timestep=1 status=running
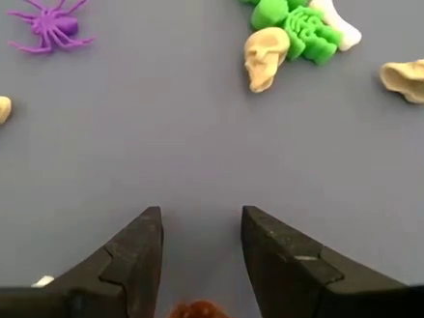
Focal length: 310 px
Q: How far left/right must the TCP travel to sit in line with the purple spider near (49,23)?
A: The lateral shift required before the jaws line up with the purple spider near (49,23) is 0.056 meters to the left.
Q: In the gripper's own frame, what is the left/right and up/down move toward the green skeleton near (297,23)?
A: For a straight-on approach to the green skeleton near (297,23), shift the end effector 0.038 meters to the right and 0.067 meters up.
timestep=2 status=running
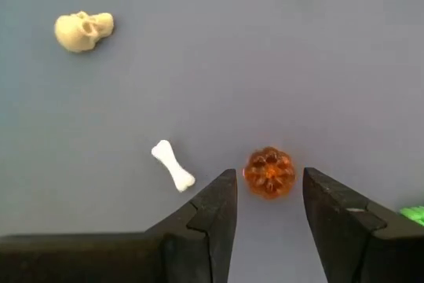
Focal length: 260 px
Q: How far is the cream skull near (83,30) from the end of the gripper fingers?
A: Distance from the fingertips to the cream skull near (83,30): 0.106 meters.
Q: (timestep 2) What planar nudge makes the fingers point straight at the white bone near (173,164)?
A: In the wrist camera view, aligning the jaws with the white bone near (173,164) takes a move of 0.043 meters to the left and 0.003 meters up.
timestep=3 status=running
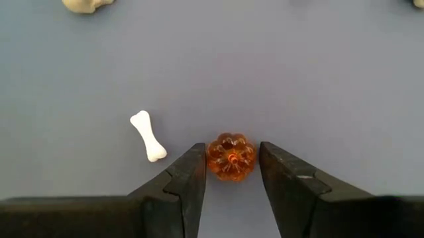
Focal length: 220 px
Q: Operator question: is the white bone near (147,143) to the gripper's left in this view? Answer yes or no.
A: yes
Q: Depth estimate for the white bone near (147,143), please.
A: The range from the camera to the white bone near (147,143) is 0.105 meters.
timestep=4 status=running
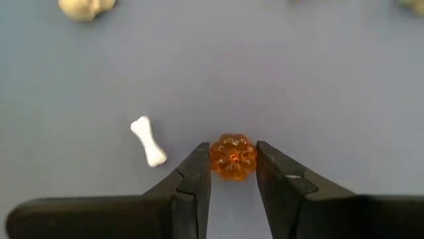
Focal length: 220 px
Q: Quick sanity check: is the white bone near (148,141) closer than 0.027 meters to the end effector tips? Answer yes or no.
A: no
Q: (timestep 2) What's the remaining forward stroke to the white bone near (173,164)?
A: Along where the gripper points, the separation between its tips and the white bone near (173,164) is 0.013 meters.
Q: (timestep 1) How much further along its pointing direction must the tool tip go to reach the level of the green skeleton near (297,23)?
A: The approach depth from the fingertips to the green skeleton near (297,23) is about 0.034 meters.
